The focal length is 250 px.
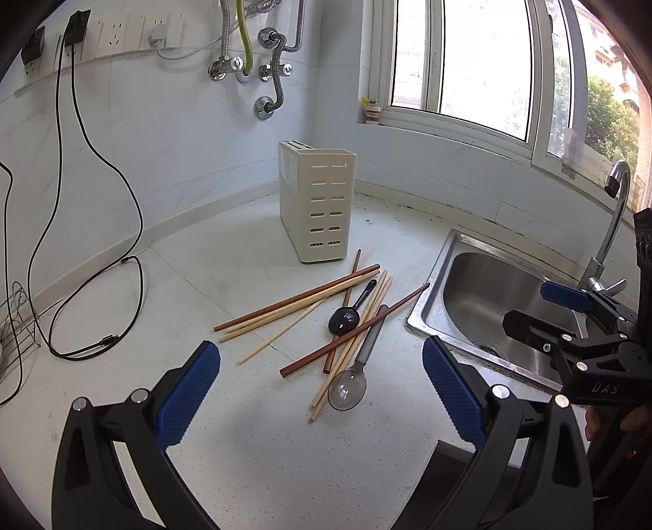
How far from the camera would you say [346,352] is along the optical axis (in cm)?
24.8

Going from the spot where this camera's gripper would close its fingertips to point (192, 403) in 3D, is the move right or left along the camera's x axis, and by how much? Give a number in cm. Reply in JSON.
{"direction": "left", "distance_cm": 4.9}

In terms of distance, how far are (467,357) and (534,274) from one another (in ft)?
1.26

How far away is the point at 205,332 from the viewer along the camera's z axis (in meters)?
0.26

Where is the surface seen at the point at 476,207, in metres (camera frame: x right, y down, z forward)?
(0.400, -0.172, 0.548)

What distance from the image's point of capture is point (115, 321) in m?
0.25

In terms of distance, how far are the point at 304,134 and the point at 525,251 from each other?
2.353 ft

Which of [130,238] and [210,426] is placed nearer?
[210,426]

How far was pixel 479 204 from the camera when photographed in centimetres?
53.9

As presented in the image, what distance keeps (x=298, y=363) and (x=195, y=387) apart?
0.15 meters

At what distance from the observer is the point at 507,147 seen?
463 mm

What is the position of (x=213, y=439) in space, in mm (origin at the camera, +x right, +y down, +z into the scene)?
(-93, 141, 164)

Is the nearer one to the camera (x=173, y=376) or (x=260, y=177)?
(x=173, y=376)

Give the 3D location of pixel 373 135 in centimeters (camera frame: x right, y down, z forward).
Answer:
(14.2, -38.8, 61.9)

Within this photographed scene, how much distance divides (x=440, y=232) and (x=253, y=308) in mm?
446

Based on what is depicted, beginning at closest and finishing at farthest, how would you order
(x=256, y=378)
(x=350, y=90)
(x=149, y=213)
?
(x=256, y=378)
(x=149, y=213)
(x=350, y=90)

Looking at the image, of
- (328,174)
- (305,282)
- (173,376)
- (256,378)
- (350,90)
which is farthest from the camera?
(350,90)

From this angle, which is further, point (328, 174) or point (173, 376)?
point (328, 174)

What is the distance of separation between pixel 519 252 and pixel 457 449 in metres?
0.56

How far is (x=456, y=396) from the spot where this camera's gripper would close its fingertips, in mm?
76

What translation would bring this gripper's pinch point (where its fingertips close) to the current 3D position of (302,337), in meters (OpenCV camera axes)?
(-0.021, 0.035, 0.139)

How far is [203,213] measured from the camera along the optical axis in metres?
0.51

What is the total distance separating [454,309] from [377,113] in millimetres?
571

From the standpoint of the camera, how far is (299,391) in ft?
0.70

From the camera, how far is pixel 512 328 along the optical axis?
123 mm

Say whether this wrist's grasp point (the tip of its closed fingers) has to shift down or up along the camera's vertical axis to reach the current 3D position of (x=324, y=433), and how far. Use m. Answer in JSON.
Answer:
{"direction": "down", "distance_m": 0.100}

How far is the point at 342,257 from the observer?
0.40 meters
